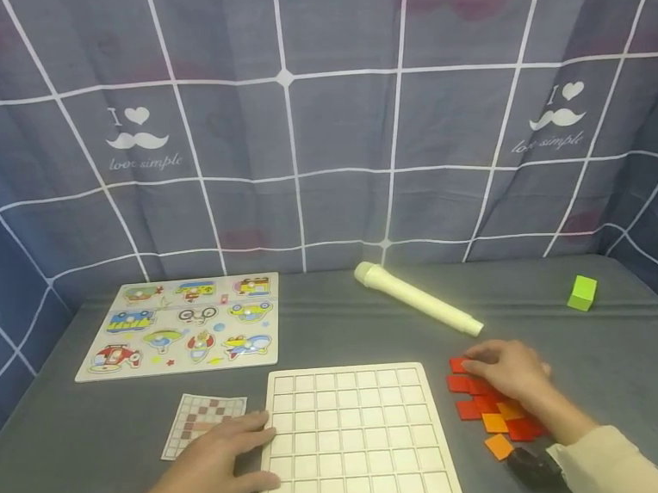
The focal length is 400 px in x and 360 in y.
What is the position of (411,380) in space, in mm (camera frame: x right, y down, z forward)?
(114, 208, 564)

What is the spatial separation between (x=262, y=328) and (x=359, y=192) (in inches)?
11.66

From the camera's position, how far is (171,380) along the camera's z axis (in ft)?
1.90

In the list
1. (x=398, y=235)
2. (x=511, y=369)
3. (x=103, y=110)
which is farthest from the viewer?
(x=398, y=235)

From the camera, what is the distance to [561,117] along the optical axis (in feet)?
1.92

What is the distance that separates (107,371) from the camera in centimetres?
59.3

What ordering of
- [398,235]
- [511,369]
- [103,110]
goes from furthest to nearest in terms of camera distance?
[398,235]
[103,110]
[511,369]

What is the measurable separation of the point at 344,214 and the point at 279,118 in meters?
0.21

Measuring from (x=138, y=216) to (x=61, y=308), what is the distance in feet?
0.79

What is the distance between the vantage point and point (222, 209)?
675 mm

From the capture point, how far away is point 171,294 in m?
0.72

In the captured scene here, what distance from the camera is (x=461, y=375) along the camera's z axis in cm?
57.1

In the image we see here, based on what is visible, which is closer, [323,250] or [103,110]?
[103,110]

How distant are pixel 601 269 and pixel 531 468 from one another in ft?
1.53

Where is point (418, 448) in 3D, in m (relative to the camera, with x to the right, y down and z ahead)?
(0.107, 0.268, 0.487)

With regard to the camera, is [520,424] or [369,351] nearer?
[520,424]

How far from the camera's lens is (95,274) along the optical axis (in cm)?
73.2

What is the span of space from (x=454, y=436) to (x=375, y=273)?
30.5cm

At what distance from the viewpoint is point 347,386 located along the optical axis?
560 millimetres

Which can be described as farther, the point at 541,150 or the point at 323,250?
the point at 323,250

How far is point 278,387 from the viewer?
56.1 cm

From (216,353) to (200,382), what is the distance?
0.177 ft

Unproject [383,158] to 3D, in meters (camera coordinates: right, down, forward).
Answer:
(0.086, -0.153, 0.620)
